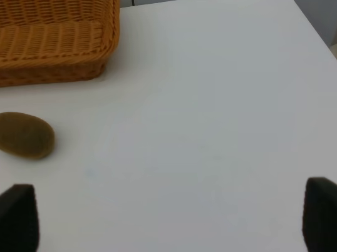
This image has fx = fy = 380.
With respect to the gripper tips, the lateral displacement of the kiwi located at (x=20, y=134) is 15.7cm to the left.
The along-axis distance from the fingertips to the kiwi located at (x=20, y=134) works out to 28.6cm.
